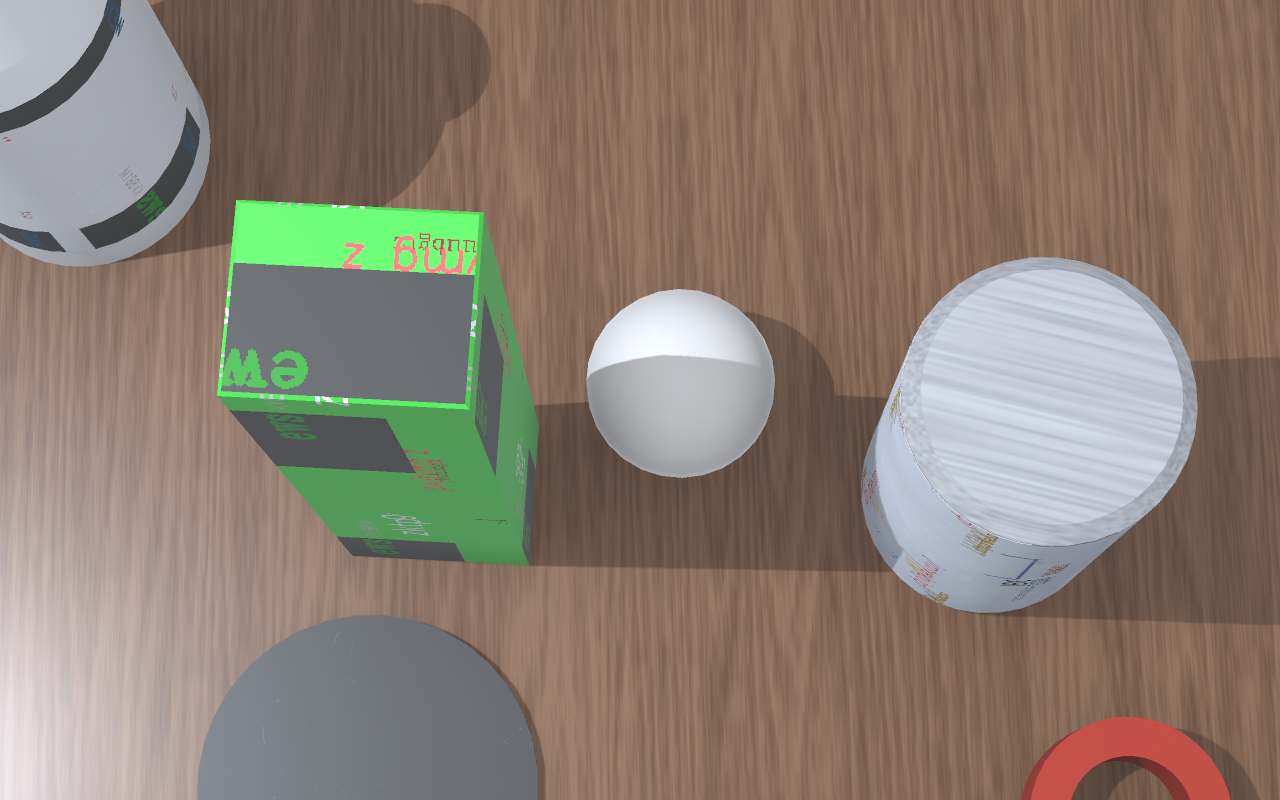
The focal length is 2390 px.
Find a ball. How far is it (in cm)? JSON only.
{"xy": [680, 383], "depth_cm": 60.5}
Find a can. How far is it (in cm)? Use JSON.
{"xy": [1026, 433], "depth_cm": 52.7}
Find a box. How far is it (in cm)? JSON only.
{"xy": [384, 376], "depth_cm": 45.2}
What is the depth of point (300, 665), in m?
0.64
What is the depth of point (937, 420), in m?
0.53
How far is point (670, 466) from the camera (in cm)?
61.9
